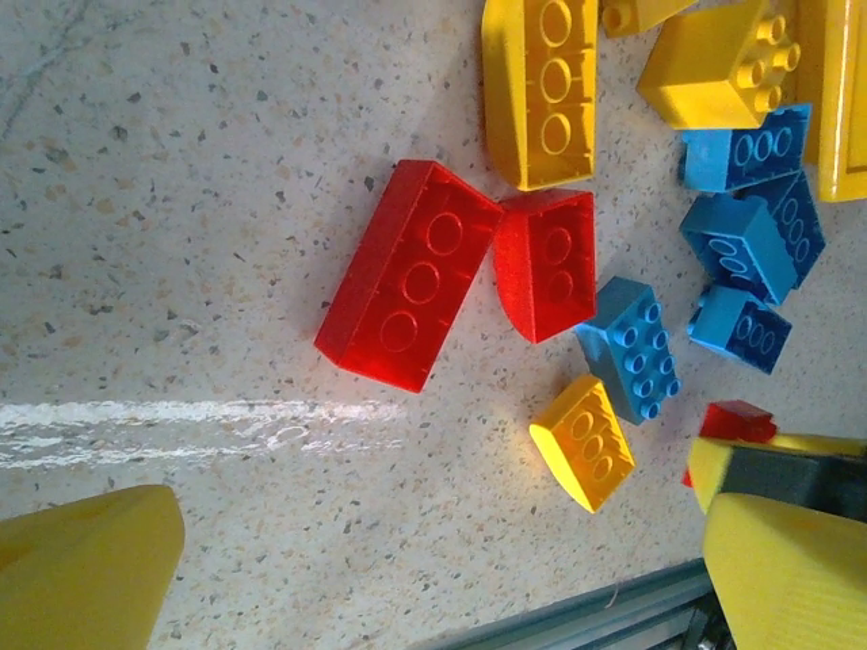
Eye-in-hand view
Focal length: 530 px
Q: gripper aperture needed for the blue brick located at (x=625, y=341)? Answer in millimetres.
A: about 36 mm
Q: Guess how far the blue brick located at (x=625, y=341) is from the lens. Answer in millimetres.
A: about 217 mm
